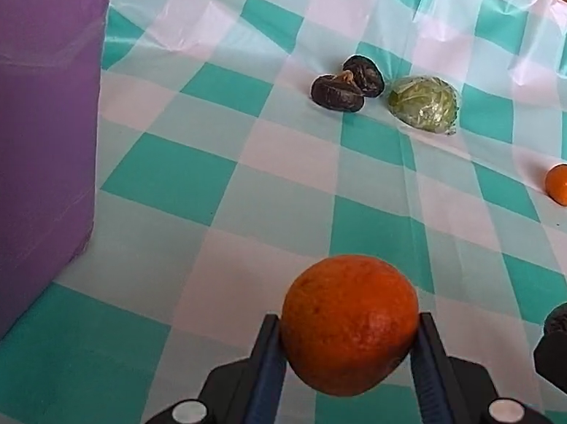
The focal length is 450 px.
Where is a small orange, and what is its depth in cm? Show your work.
Position in the image: (350, 312)
Edge pixels: (296, 372), (398, 271)
Size in the image = √((398 − 296)² + (372 − 271)²) = 144 px
Real size ≈ 3.7 cm
Distance from the camera = focal length × real size / size in the image = 450 × 3.7 / 144 = 11.6 cm
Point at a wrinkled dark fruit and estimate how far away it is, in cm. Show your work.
Position in the image: (362, 72)
Edge pixels: (351, 57), (381, 93)
Size in the image = √((381 − 351)² + (93 − 57)²) = 47 px
Real size ≈ 4.1 cm
Distance from the camera = focal length × real size / size in the image = 450 × 4.1 / 47 = 39.3 cm
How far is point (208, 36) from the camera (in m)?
0.33
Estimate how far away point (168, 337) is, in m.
0.15
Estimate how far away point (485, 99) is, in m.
0.44
